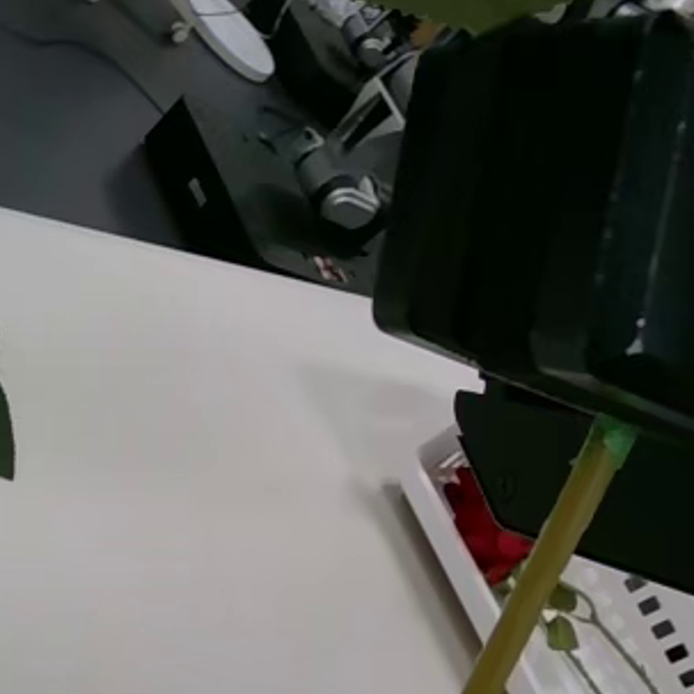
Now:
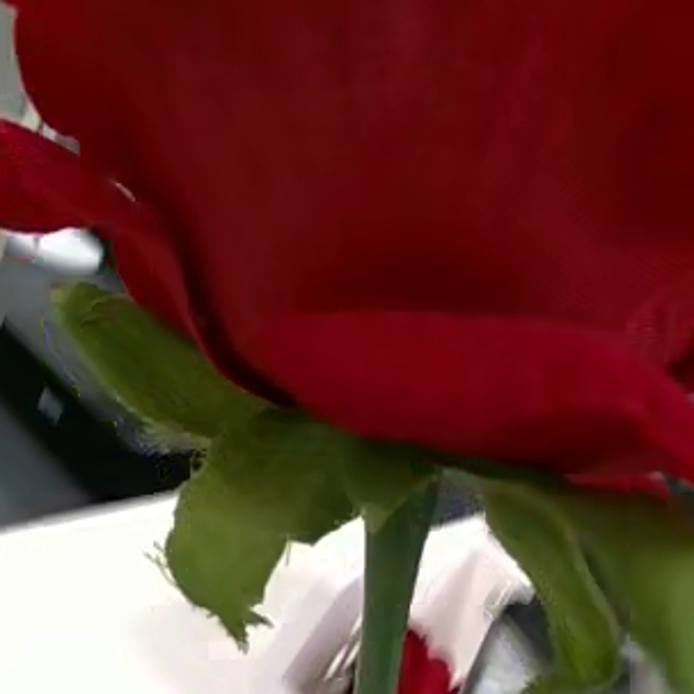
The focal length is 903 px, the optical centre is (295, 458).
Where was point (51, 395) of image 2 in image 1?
[199, 185]
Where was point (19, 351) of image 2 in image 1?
[188, 128]
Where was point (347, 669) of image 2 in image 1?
[455, 470]
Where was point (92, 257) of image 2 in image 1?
[267, 66]
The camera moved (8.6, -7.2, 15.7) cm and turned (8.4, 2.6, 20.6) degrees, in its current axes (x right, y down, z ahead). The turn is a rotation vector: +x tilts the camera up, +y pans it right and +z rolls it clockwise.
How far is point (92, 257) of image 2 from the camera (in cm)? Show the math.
Match in image 1: (267, 66)
Lens distortion: small
Without the rotation = (267, 66) rotated by (-8.4, -2.6, -20.6) degrees = (121, 250)
Parallax in x = 121 - 92 = 29 px
Pixels from centre = 121 - 295 = -174 px
Depth = (focal length * move right - pixels from centre * move ahead) / parallax = (903 * 8.6 - (-174) * 15.7) / 29 = (7765.8 - (-2731.8)) / 29 = 10497.6 / 29 = 362.0 cm
